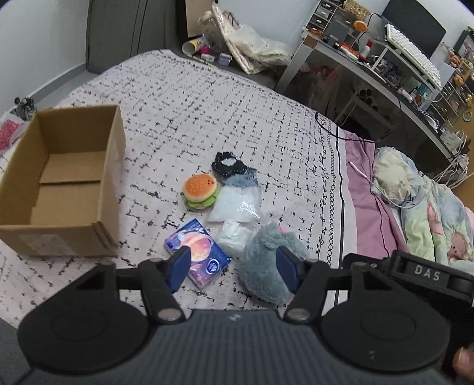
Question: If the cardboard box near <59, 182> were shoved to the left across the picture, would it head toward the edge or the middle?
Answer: the edge

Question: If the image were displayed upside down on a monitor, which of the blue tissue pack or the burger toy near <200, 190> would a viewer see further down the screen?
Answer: the burger toy

